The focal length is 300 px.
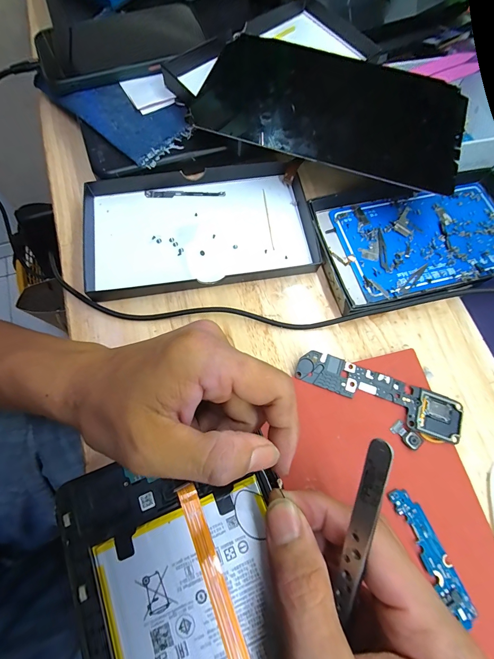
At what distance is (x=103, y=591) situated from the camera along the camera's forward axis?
6.31 inches

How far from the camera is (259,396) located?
13.7 cm

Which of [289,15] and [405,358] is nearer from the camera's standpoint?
[405,358]

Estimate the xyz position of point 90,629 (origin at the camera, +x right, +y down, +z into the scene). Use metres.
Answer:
(-0.080, 0.154, 0.155)

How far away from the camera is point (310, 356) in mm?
211

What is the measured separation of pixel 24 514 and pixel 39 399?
0.674 ft

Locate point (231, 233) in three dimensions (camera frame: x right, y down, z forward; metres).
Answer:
(-0.012, -0.079, 0.249)

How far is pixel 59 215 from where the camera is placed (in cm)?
25.2

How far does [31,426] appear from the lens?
27.2 cm

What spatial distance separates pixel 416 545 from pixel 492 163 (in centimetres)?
30.5

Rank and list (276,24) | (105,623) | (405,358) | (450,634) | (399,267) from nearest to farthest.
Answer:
(450,634)
(105,623)
(405,358)
(399,267)
(276,24)

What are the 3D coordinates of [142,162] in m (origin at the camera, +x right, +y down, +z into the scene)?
(-0.083, -0.132, 0.238)

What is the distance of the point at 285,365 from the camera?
8.47 inches

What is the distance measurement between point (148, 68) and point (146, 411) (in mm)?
302

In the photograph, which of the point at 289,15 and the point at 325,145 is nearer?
the point at 325,145

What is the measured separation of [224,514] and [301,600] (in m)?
0.074

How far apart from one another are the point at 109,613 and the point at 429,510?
18.8 cm

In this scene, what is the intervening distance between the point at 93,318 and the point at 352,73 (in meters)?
0.288

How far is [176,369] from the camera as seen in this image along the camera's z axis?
12.7 cm

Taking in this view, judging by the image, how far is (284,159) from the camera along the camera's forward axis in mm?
255

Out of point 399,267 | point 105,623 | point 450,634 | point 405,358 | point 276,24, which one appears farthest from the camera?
point 276,24

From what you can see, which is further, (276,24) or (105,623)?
(276,24)

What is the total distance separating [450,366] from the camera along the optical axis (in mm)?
220
